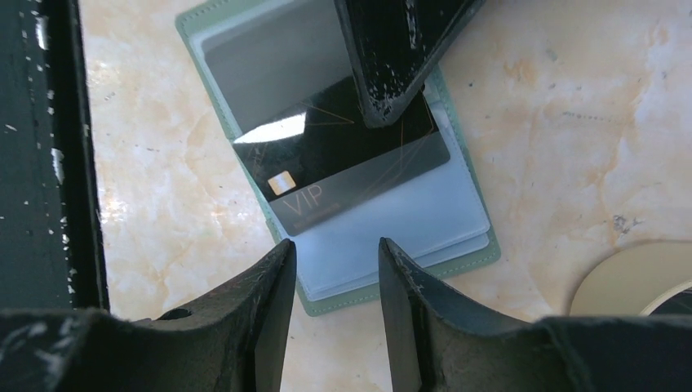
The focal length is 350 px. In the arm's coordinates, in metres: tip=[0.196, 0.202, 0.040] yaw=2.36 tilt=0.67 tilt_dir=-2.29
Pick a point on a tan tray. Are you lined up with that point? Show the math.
Tan tray: pixel (628, 279)
Going straight down, the gripper lands at: (340, 232)
Gap right in the picture ≈ 0.122 m
Gap up in the picture ≈ -0.011 m
Picture right, in the arm's axes = (cos(yaw), sin(yaw)) = (cos(2.36), sin(2.36)) = (-0.710, 0.704)
Picture up, in the arm's axes = (-sin(yaw), cos(yaw)) = (-0.704, -0.710)
Move = gap right · picture right + gap up · picture up = 0.122 · (-0.710, 0.704) + (-0.011) · (-0.704, -0.710) = (-0.079, 0.094) m
Target = tip + move = (0.196, 0.202) + (-0.079, 0.094) = (0.117, 0.296) m
Length of the move = √((-0.079)² + 0.094²) = 0.123 m
Lined up (within 0.02 m)? 0.123 ≥ 0.02, so no
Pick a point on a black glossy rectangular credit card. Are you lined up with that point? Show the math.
Black glossy rectangular credit card: pixel (343, 155)
Going straight down, the gripper lands at: (340, 232)
Gap right in the picture ≈ 0.002 m
Gap up in the picture ≈ 0.037 m
Picture right, in the arm's axes = (cos(yaw), sin(yaw)) = (cos(2.36), sin(2.36)) = (-0.710, 0.704)
Picture up, in the arm's axes = (-sin(yaw), cos(yaw)) = (-0.704, -0.710)
Move = gap right · picture right + gap up · picture up = 0.002 · (-0.710, 0.704) + 0.037 · (-0.704, -0.710) = (-0.027, -0.025) m
Target = tip + move = (0.196, 0.202) + (-0.027, -0.025) = (0.169, 0.177) m
Length of the move = √((-0.027)² + (-0.025)²) = 0.037 m
Lined up (within 0.02 m)? 0.037 ≥ 0.02, so no
